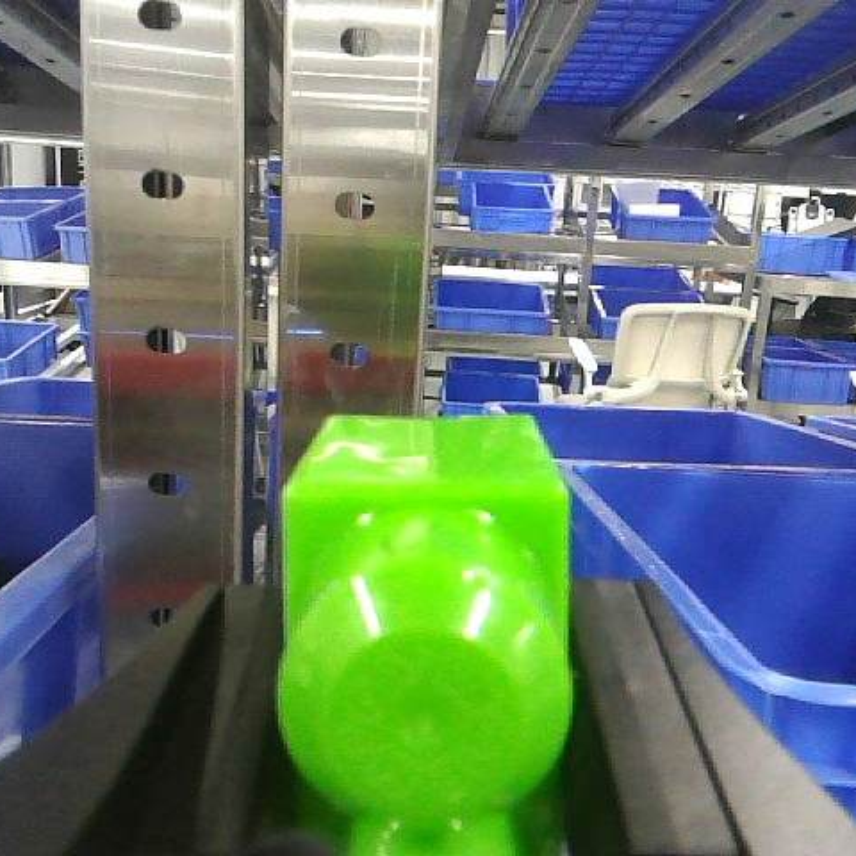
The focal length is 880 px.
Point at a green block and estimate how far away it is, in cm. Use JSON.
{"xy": [425, 516], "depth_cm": 9.5}
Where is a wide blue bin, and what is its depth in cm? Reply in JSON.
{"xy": [789, 589], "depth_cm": 67.2}
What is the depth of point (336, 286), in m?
0.27
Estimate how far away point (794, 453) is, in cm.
96.3
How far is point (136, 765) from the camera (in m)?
0.08
